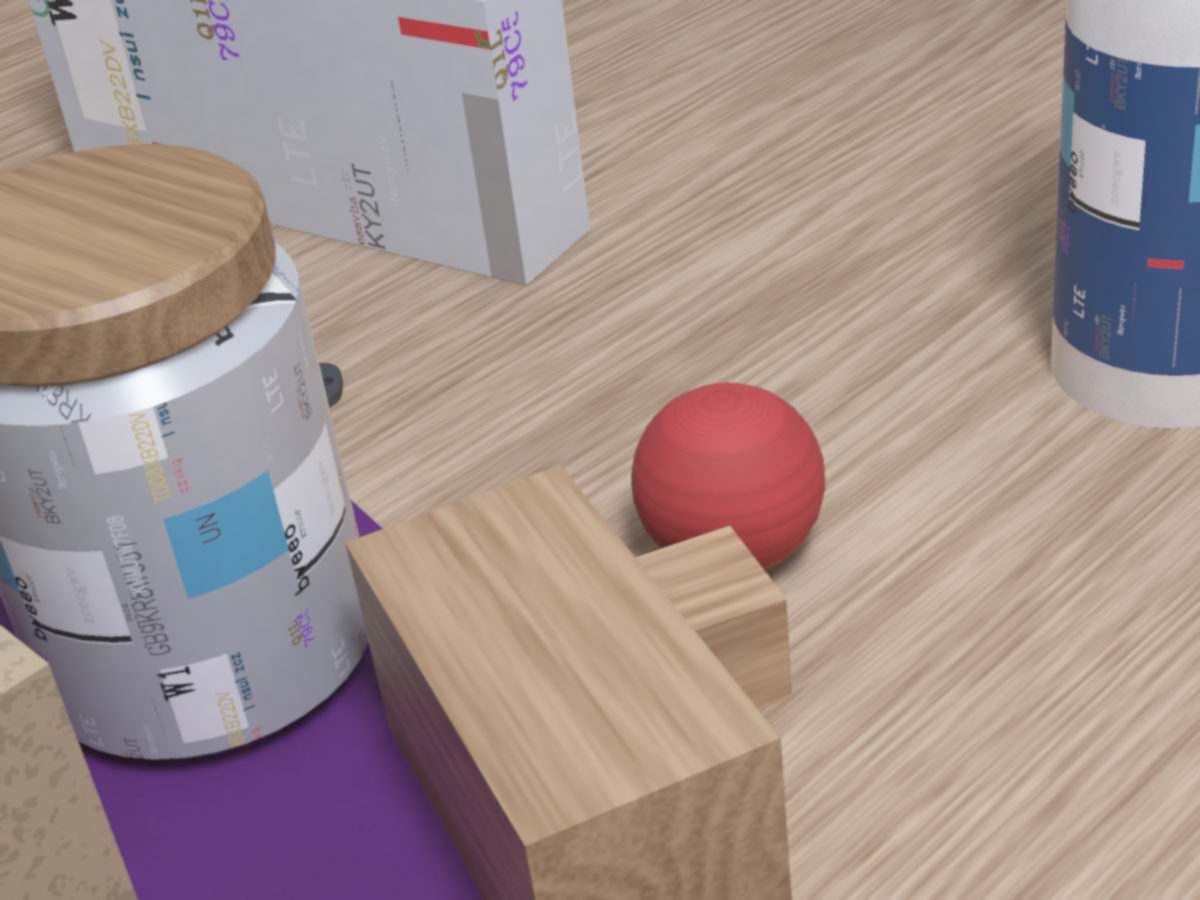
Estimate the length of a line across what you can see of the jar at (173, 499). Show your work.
Actual span ≈ 12.4 cm
Edges: (140, 144), (197, 756)
Span in pixels = √((197 - 140)² + (756 - 144)²) = 615 px
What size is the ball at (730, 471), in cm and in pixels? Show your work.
Actual span ≈ 4.2 cm
Edges: (634, 452), (824, 491)
Span in pixels = √((824 - 634)² + (491 - 452)²) = 194 px
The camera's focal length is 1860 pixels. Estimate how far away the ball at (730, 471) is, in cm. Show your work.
Distance from the camera = focal length × actual span / span in pixels = 1860 × 4.2 / 194 = 40.3 cm
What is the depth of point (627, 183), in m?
0.573
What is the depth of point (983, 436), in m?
0.449
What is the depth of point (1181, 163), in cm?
40.4
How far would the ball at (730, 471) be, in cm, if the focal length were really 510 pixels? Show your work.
Distance from the camera = focal length × actual span / span in pixels = 510 × 4.2 / 194 = 11.0 cm
